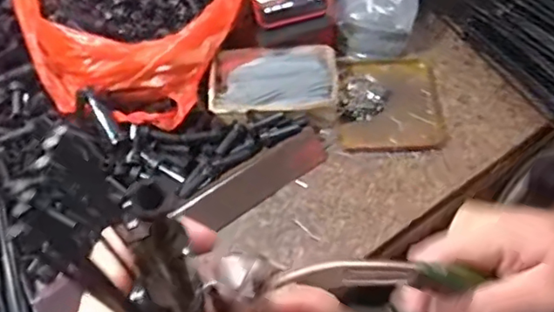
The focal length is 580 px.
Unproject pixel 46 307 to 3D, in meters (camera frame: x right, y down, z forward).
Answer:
(-0.194, 0.127, 0.493)

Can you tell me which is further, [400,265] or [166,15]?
[166,15]

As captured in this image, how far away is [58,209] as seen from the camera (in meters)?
0.532

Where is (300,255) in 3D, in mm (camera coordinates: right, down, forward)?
(21, 87, 508)

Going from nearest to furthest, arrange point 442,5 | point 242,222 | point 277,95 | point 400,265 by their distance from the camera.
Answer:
point 400,265, point 242,222, point 277,95, point 442,5

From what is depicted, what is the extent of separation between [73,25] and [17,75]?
3.35 inches

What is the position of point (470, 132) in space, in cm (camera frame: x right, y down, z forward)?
(19.2, -2.3, 56.8)

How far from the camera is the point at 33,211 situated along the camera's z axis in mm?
525

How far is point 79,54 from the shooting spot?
555 millimetres

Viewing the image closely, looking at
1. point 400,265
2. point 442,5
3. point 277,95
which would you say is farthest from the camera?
point 442,5

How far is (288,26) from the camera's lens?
603 mm

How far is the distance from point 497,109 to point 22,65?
0.483 m

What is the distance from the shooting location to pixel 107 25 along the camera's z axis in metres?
0.582

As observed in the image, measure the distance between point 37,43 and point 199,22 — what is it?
161mm

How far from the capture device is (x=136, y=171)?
22.26 inches

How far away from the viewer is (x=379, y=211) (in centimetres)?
52.7

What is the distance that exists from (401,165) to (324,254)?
0.120 metres

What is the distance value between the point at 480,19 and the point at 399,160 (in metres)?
0.203

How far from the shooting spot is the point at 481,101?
0.592 meters

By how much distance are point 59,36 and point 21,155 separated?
0.118 meters

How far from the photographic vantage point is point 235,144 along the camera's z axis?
57.3cm

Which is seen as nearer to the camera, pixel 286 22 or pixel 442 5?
pixel 286 22

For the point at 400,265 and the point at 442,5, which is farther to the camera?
the point at 442,5
